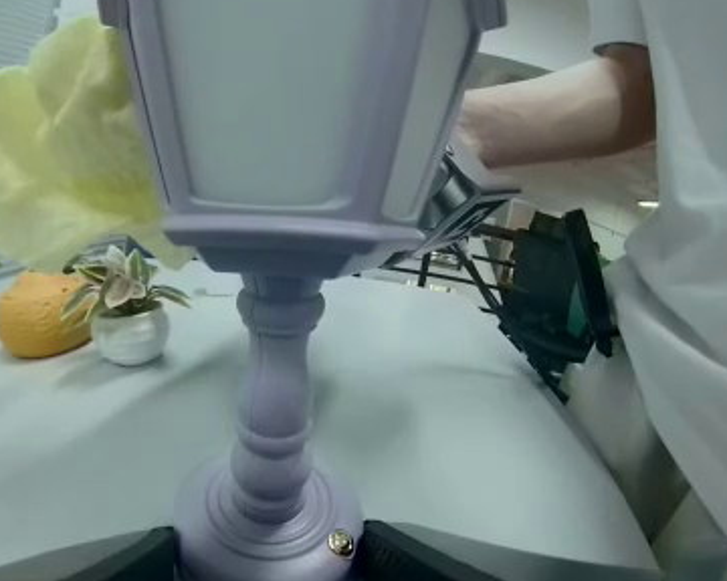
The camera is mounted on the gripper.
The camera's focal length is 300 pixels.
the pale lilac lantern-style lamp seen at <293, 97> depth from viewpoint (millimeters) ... 35
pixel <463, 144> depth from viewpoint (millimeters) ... 150
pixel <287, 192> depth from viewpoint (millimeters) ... 41
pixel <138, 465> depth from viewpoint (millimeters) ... 98
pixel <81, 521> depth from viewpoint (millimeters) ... 60
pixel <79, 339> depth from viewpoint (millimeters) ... 191
